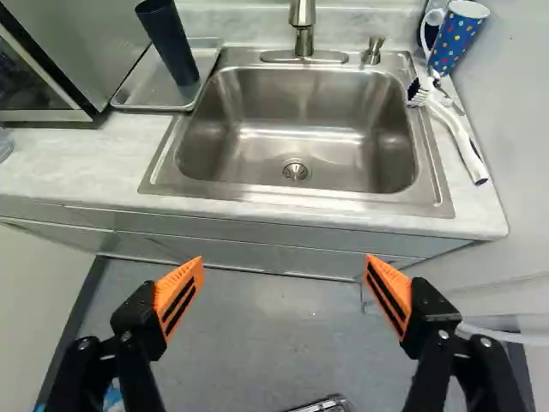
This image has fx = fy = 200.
<question>Let me check the distance from the dark cup at 170,44 to the surface at 268,391. Answer in mm. Roughly is fine. Leave out the unit.</question>
<answer>1342</answer>
<question>Check which of the surface at 230,312 and the dark cup at 170,44 is farther from the camera.</question>
<answer>surface at 230,312</answer>
<question>The surface at 373,336 is how far from the camera (mm)? Roughly is fine. Leave out the unit.</question>
<answer>1042</answer>
